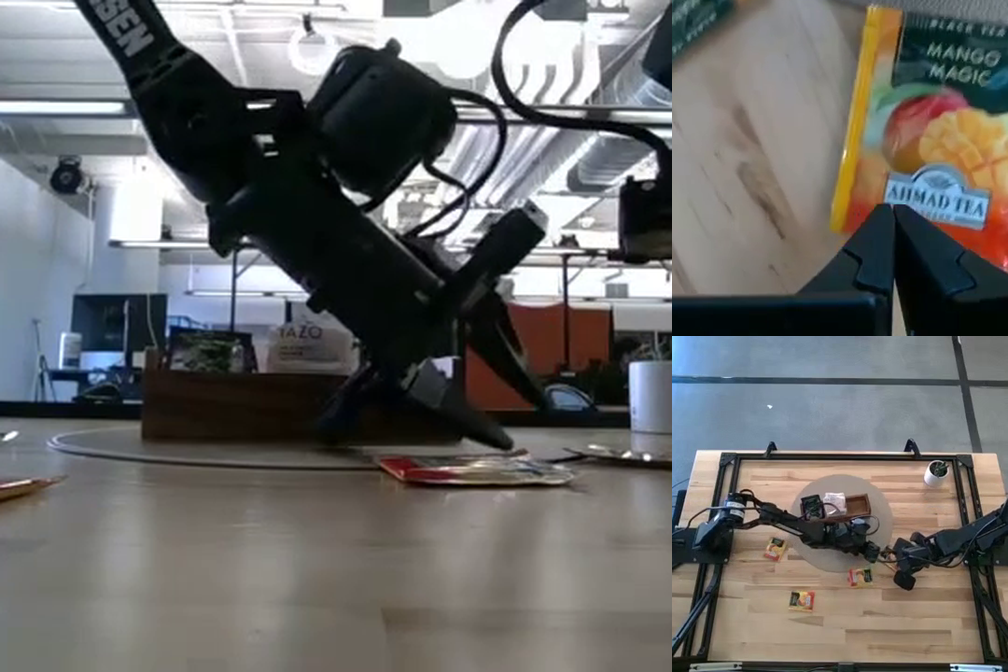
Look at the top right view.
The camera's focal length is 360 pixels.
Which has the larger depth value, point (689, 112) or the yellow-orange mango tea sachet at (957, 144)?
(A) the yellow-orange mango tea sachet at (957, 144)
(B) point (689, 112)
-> (B) point (689, 112)
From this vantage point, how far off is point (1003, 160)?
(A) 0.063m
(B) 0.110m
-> (B) 0.110m
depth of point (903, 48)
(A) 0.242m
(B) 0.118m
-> (B) 0.118m
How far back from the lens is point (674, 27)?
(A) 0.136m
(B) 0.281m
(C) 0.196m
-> (A) 0.136m
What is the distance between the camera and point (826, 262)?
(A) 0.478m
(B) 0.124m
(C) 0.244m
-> (B) 0.124m
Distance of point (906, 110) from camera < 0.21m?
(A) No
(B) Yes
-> (B) Yes
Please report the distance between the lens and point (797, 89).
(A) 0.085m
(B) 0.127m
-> (B) 0.127m
